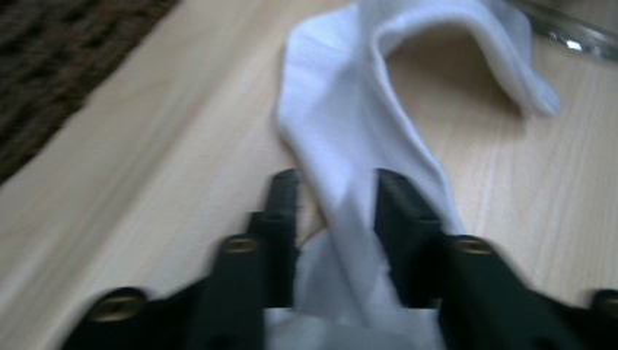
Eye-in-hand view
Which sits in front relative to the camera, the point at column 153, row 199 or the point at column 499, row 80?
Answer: point at column 153, row 199
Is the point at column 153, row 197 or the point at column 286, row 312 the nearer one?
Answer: point at column 286, row 312
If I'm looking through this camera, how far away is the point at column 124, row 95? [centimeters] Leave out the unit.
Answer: 14.5
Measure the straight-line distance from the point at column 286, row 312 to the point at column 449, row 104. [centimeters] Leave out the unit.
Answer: 12.0
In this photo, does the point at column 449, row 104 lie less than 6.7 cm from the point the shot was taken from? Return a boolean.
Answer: false
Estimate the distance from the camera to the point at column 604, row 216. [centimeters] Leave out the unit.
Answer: 13.2
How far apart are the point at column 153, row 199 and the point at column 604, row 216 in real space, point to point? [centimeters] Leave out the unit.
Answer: 18.7
